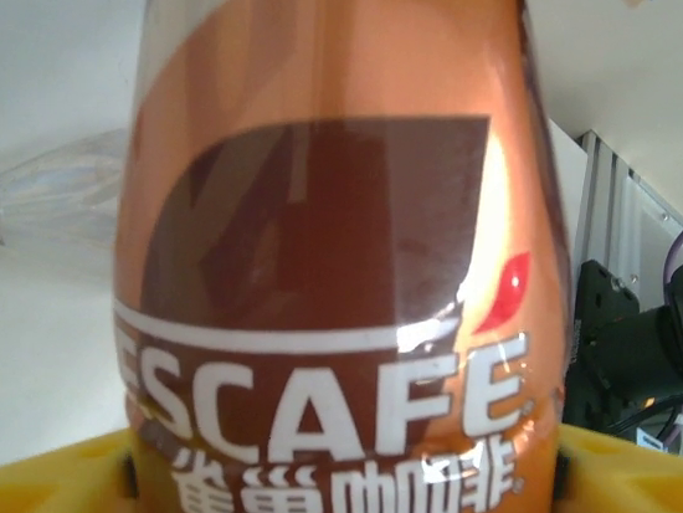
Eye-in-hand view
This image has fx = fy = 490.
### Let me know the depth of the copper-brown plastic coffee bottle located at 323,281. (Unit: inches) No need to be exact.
Somewhere near 2 inches.

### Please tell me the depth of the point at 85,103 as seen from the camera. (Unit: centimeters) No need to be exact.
Roughly 26 centimeters.

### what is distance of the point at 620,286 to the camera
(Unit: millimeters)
I'd say 451 millimeters.

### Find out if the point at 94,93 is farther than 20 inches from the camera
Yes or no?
no

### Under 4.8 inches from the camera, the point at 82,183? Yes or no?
no

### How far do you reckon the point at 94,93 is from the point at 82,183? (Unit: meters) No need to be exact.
Close to 0.06 meters.

